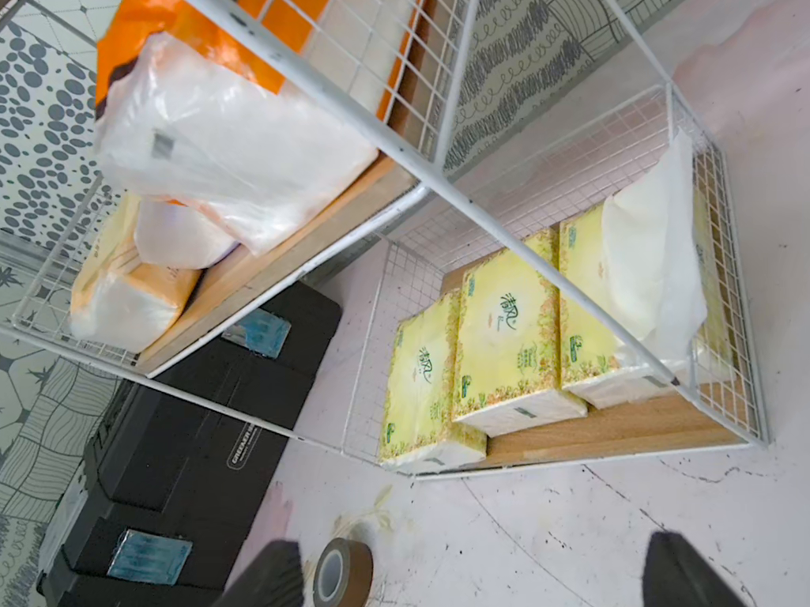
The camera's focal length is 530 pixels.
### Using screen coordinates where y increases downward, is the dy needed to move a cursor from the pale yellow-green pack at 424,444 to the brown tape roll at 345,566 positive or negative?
positive

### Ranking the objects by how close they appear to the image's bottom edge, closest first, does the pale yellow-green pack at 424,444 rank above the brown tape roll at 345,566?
no

